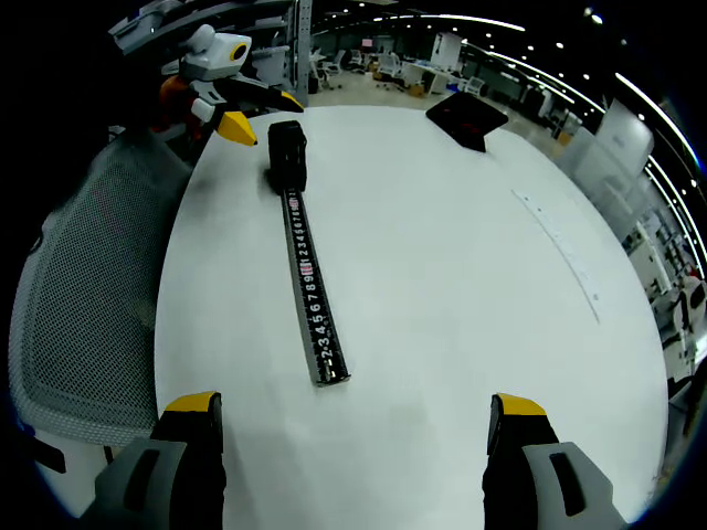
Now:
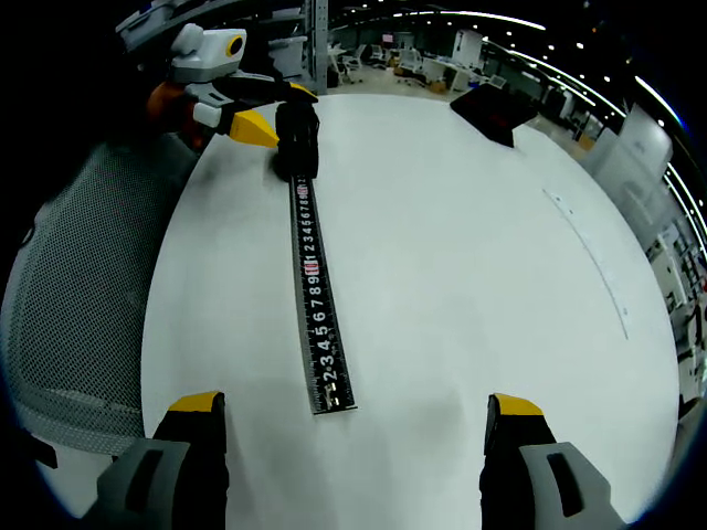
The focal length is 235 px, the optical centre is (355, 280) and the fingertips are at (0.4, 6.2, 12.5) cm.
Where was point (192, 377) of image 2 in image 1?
[195, 379]
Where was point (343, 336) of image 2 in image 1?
[336, 325]
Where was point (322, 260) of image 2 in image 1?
[314, 262]
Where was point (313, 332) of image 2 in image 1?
[311, 320]
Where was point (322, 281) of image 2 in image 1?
[315, 279]
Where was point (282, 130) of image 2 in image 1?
[275, 150]
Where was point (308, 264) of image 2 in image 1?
[303, 266]
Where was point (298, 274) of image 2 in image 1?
[296, 275]
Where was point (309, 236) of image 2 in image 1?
[303, 243]
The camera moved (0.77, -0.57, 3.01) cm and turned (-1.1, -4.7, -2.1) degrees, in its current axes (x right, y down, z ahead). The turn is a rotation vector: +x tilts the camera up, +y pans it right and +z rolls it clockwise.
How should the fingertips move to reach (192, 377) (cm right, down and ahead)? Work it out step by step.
In image 1: (195, 379)
Lens distortion: too large to triangulate
Depth by eye ≈ 13.4 cm
Right of the camera ≈ -12.3 cm
Down from the camera ≈ 7.3 cm
Offset = (right, down, depth) − fingertips = (-12.3, 7.3, 13.4) − (0.4, 6.2, 12.5) = (-12.7, 1.1, 0.9) cm
Between the fingers? no
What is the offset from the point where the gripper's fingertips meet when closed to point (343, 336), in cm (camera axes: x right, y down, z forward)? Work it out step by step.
In image 1: (336, 325)
Lens distortion: small
With the camera's turn undone = (336, 325) rotated by (1.1, 4.7, 2.1) degrees = (354, 320)
Shift in y = 320 − 336 = -16 px
Pixels from centre = 320 − 280 = 40 px
Depth = (focal length × move down − pixels from centre × move ahead) / shift = (235 × (-0.57) − 40 × 3.01) / (-16) = (-133.95 − 120.4) / (-16) = -254.35 / (-16) = 15.9 cm
Right of the camera = (x − centre x) × depth / focal length = (343 − 355) × 15.9 / 235 = -0.8 cm
Down from the camera = (y − centre y) × depth / focal length = (336 − 280) × 15.9 / 235 = 3.8 cm
Offset = (right, down, depth) − fingertips = (-0.8, 3.8, 15.9) − (0.4, 6.2, 12.5) = (-1.2, -2.4, 3.4) cm
Between the fingers? no
